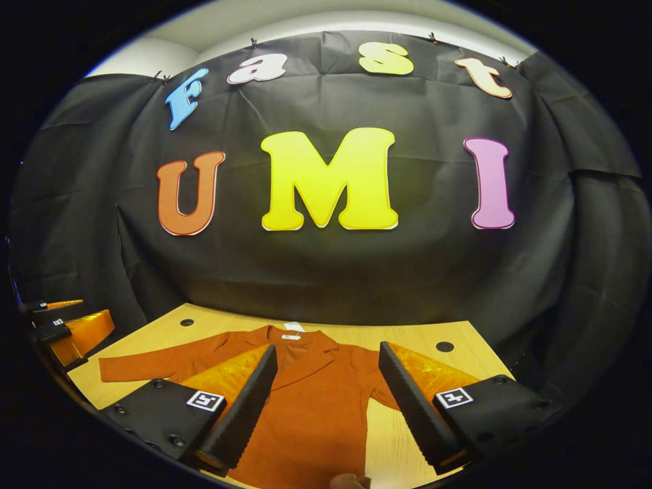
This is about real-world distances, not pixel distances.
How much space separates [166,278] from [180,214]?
14.12 inches

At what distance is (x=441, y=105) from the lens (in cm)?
48.1

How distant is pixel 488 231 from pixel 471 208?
99 millimetres

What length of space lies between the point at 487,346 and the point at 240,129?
103.6 cm

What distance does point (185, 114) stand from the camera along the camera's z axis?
0.530m

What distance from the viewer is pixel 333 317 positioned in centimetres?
67.3

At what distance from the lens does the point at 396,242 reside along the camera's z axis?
1.802 ft

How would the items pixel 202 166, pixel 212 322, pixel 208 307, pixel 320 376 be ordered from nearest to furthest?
pixel 320 376
pixel 202 166
pixel 212 322
pixel 208 307

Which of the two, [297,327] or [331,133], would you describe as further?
[297,327]

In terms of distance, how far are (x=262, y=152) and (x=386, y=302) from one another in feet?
2.014

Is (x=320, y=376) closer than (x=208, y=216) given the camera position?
Yes

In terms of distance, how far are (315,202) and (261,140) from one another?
0.879 feet

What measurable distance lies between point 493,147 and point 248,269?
2.897 feet

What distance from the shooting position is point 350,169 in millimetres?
529

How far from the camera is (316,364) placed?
0.463 meters

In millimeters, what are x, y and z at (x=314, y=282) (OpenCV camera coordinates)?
(-32, 124, 611)

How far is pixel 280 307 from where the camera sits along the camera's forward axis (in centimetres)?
68.3

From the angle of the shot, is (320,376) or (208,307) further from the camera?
(208,307)

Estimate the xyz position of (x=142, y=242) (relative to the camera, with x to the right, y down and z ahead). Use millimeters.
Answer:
(-736, -15, 642)

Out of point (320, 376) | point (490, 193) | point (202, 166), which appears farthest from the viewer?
point (202, 166)

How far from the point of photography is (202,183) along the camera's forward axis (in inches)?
22.48

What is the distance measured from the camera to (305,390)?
371 millimetres

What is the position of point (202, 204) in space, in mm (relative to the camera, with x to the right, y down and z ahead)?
(-380, -143, 581)
